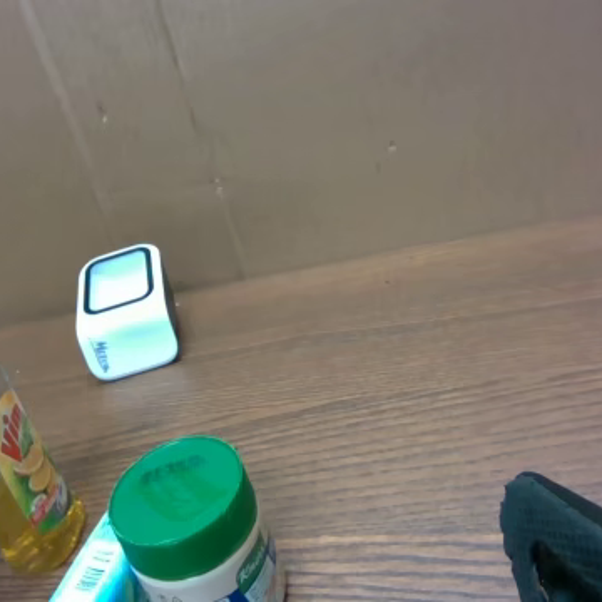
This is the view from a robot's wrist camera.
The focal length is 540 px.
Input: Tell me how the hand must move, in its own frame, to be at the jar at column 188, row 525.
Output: 24 mm to the left, 111 mm down, 96 mm forward
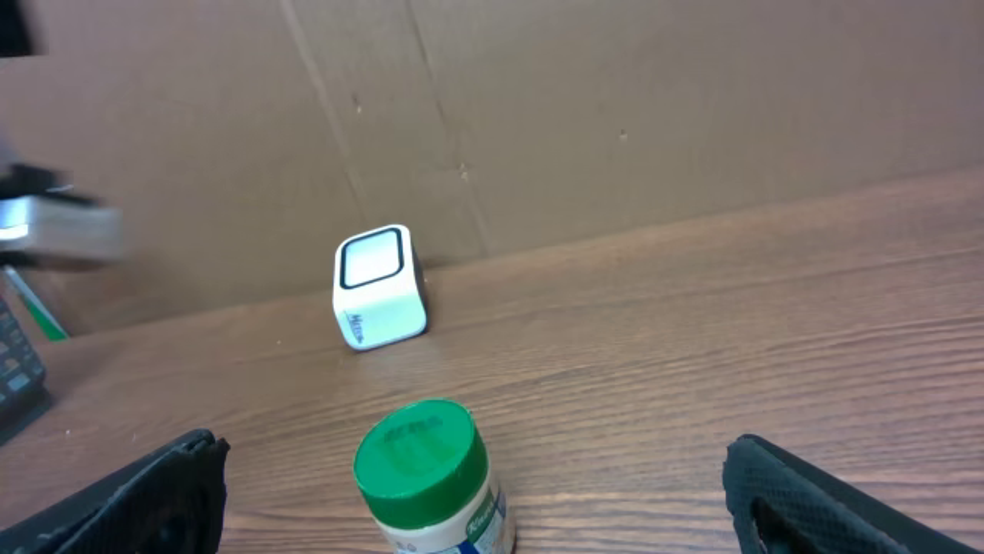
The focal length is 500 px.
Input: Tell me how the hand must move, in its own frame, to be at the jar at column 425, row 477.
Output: 30 mm to the left, 112 mm down, 101 mm forward
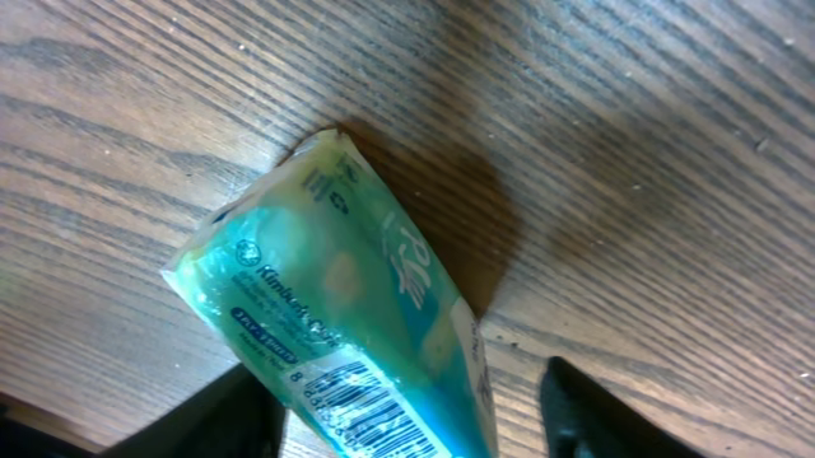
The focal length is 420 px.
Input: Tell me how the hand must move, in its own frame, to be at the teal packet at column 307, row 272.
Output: 14 mm to the left, 39 mm up, 17 mm back
